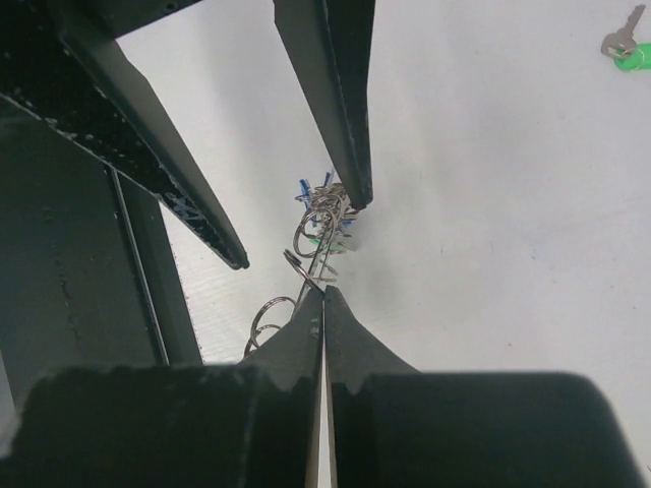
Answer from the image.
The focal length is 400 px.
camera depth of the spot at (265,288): 34.3 cm.
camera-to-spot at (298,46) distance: 11.0 cm.
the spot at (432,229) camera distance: 34.1 cm.
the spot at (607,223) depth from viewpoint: 33.9 cm.
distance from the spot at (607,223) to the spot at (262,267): 30.0 cm.
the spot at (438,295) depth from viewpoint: 34.0 cm.
